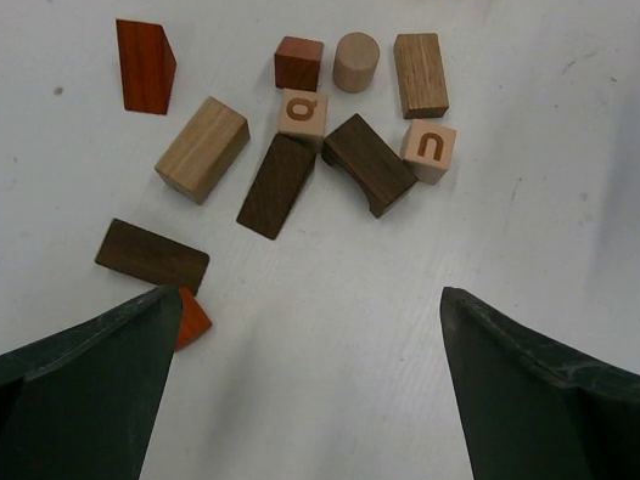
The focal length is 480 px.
Input: Assess if point (x=291, y=464) is at a larger distance from the camera than point (x=347, y=91).
(A) Yes
(B) No
Output: B
Input: Which is nearer to the camera, would you say: point (x=133, y=445) or point (x=99, y=293)?
(A) point (x=99, y=293)
(B) point (x=133, y=445)
Output: B
Input: How much is the distance from point (x=133, y=445) to point (x=243, y=136)?
(A) 0.435 meters
(B) 0.068 meters
(C) 0.127 meters
(D) 0.235 meters
Output: D
